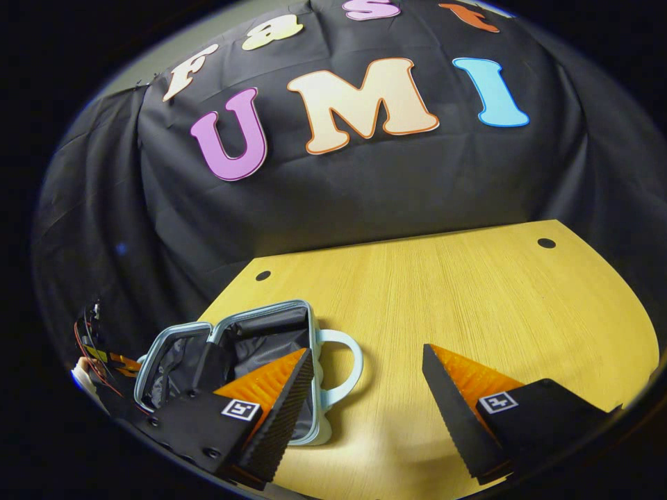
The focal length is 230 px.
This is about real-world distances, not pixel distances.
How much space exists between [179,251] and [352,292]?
2.548ft

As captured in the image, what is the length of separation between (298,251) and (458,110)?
70.2cm

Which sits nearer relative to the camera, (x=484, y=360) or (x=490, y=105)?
(x=484, y=360)

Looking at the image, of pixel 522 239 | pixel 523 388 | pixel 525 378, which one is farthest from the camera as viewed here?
pixel 522 239

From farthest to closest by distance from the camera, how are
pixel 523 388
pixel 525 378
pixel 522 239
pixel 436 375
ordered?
pixel 522 239 > pixel 525 378 > pixel 436 375 > pixel 523 388

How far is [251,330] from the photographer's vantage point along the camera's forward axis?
410 mm

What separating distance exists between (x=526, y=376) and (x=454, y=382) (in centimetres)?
28.3

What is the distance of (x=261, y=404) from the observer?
0.251 feet

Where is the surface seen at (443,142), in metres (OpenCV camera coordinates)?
(0.278, -0.332, 0.475)

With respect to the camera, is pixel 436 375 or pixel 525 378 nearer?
pixel 436 375

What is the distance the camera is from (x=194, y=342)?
0.381m

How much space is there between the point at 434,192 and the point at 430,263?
230mm

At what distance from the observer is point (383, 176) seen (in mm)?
561

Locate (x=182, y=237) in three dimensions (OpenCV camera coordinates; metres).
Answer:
(-0.637, -0.062, 0.774)

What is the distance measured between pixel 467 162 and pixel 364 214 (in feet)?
1.131

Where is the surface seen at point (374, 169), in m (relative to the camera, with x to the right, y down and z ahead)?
(0.102, -0.244, 0.555)

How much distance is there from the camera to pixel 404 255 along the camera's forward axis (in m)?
0.582

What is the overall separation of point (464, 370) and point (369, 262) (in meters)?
0.510

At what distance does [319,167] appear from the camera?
0.575 metres

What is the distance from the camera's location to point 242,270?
30.09 inches

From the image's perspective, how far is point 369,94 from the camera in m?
0.448

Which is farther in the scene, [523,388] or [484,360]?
[484,360]

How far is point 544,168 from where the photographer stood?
411 millimetres
